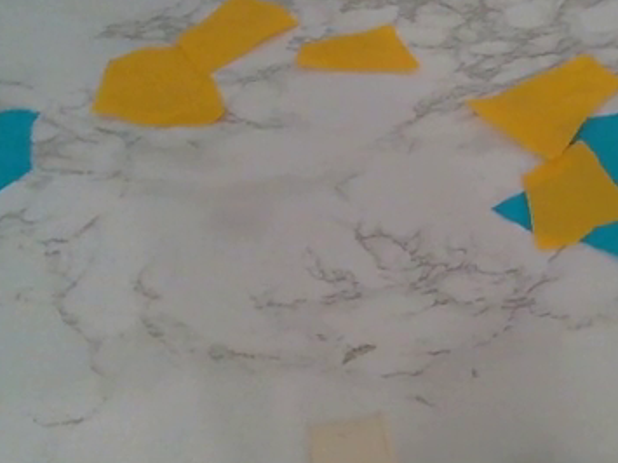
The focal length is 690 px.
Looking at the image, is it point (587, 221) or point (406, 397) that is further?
point (587, 221)

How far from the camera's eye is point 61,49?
0.422 metres

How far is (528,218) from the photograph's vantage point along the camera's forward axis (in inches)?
11.99

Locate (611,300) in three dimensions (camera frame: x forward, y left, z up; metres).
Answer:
(0.275, -0.128, -0.029)

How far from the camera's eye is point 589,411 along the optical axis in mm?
252

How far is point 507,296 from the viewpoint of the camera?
0.285 m

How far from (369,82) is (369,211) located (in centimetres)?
8.4

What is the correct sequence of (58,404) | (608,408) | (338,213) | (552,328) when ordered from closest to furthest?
(608,408) → (552,328) → (58,404) → (338,213)

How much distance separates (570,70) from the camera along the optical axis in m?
0.348

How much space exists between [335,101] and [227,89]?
0.200 feet

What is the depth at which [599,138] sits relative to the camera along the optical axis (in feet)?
1.056

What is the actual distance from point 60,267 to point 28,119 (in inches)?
4.10

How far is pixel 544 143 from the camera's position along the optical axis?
32.4 centimetres

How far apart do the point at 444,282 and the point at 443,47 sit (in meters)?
0.149

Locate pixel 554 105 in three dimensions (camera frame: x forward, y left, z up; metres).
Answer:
(0.337, -0.125, 0.064)

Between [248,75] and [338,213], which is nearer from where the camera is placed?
[338,213]

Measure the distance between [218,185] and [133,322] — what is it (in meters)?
0.079

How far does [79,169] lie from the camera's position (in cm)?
36.6

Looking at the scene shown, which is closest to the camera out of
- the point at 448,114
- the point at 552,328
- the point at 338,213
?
the point at 552,328

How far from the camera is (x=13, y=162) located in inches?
14.82

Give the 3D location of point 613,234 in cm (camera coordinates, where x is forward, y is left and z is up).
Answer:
(29.2, -13.6, -0.1)

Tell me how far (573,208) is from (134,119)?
0.232 m

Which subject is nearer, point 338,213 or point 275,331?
point 275,331
